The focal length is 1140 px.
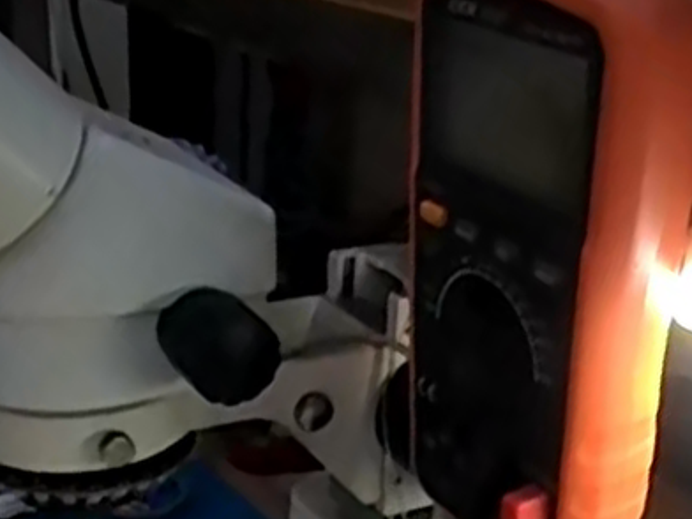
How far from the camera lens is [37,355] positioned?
0.369 m

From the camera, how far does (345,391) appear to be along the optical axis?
0.450 meters

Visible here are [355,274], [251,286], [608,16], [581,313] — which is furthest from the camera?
[355,274]

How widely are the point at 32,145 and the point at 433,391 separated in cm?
14.5

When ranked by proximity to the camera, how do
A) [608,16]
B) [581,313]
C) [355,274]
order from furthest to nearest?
[355,274], [581,313], [608,16]

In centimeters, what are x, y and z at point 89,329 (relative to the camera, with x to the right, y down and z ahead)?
(-8.2, 2.2, 36.5)

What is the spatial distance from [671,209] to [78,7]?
495 millimetres

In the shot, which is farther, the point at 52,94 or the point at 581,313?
the point at 52,94

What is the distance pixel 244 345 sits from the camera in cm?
36.5

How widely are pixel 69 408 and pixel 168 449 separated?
50 mm

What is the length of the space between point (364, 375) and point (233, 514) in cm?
17.3

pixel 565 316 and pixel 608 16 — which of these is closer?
pixel 608 16

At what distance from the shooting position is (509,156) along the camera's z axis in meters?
0.306

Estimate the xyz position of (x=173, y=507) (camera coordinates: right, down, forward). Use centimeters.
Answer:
(-8.9, 12.8, 58.7)

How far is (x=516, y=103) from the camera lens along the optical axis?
302 mm

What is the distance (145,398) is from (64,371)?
3.4 centimetres

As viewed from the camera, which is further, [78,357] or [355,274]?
[355,274]

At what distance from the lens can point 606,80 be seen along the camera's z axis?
27.0 cm

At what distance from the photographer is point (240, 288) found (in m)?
0.381

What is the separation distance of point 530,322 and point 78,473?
175mm

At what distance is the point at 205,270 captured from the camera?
1.214 ft

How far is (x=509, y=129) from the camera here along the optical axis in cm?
30.5

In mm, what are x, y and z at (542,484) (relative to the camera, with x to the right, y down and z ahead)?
(56, 64, 321)
